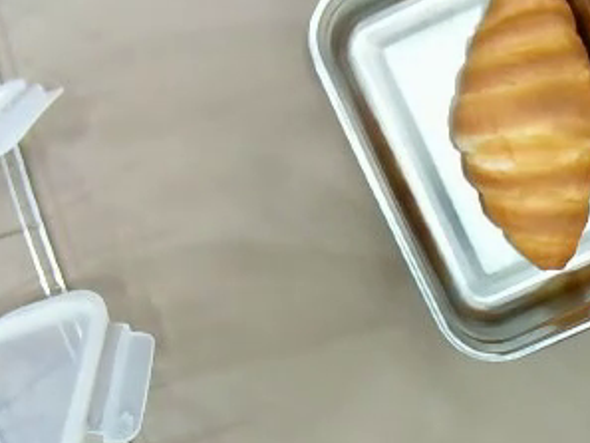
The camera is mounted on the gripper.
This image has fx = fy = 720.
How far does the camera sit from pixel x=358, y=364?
Seen from the camera, pixel x=358, y=364 lies at a depth of 0.381 m.

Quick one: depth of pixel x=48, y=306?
Pixel x=48, y=306 appears at a camera distance of 0.363 m.

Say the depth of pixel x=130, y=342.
The distance from the camera to pixel x=130, y=342 is 0.329 m.

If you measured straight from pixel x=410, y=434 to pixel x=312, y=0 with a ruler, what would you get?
The Euclidean distance from pixel x=410, y=434 to pixel x=312, y=0 measures 0.238 m.

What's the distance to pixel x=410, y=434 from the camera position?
The depth of pixel x=410, y=434 is 0.382 m.

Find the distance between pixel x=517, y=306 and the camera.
The distance between the lens and pixel x=517, y=306 is 0.355 m.

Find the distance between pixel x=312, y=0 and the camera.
The distance between the lens and pixel x=312, y=0 is 0.358 m.

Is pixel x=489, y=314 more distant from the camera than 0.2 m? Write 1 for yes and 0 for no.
1

